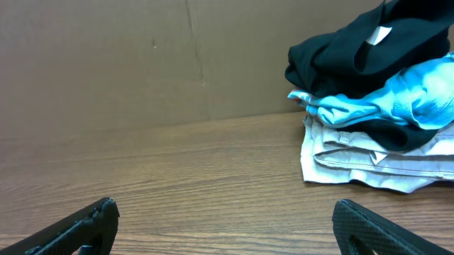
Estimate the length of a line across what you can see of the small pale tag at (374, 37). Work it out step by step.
Real span ≈ 3.1 cm
Edge pixels: (369, 43), (385, 27)
Span in the image = sqrt((385 - 369)^2 + (43 - 27)^2) = 23 px
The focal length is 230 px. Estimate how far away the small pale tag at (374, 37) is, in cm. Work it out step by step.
Depth = focal length * real span / span in the image = 230 * 3.1 / 23 = 31.0 cm
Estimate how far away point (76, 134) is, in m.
0.719
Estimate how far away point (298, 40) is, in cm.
53.4
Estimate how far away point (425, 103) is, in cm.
27.8
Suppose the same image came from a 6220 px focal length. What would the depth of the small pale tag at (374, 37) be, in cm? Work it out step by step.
Depth = focal length * real span / span in the image = 6220 * 3.1 / 23 = 838.3 cm
